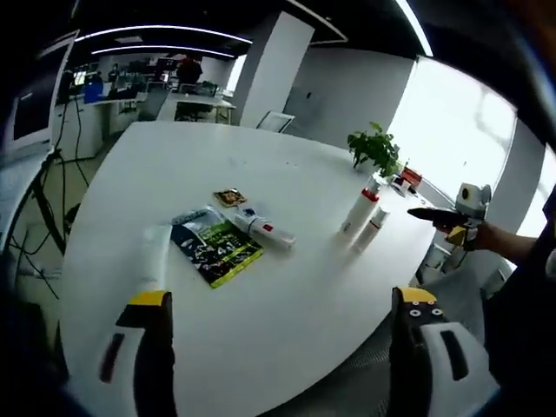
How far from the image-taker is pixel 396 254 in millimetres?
443

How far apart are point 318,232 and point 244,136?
27.69 inches

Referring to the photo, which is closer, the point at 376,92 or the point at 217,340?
the point at 217,340

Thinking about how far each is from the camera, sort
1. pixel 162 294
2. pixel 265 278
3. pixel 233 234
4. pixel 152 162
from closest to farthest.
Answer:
pixel 162 294, pixel 265 278, pixel 233 234, pixel 152 162

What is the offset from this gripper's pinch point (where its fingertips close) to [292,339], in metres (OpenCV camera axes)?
(0.017, 0.126, 0.075)

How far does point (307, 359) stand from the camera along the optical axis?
0.177 meters

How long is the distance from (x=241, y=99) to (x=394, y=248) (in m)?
3.000

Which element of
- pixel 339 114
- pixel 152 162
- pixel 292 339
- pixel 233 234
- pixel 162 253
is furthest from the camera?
pixel 339 114

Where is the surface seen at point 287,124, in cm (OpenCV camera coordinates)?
(5.4, -75.4, 154.7)

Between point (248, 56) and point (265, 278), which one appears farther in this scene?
point (248, 56)

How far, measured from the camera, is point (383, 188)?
1027 millimetres

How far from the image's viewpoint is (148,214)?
0.287m

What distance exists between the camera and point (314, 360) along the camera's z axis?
0.177 meters

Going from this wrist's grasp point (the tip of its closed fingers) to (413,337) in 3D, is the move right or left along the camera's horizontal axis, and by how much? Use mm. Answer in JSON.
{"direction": "right", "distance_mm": 54}

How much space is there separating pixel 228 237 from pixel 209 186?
0.177 metres

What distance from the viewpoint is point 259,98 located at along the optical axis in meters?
2.548

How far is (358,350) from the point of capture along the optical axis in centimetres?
19.9

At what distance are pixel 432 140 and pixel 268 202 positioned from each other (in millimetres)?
2557

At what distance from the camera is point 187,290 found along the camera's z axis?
20.9 centimetres

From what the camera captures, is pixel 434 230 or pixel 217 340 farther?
pixel 434 230

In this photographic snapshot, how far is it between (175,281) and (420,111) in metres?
2.950

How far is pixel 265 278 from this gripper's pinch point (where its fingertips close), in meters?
0.163

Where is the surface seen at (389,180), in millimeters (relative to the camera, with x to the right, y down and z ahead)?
(826, -208, 1211)

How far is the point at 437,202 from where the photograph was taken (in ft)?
5.660

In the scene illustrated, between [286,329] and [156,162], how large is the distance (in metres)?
0.529

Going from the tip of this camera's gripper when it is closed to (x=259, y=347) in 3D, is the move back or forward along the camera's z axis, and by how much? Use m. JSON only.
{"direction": "forward", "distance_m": 0.054}

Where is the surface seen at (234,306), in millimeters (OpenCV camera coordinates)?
(-63, 134, 218)
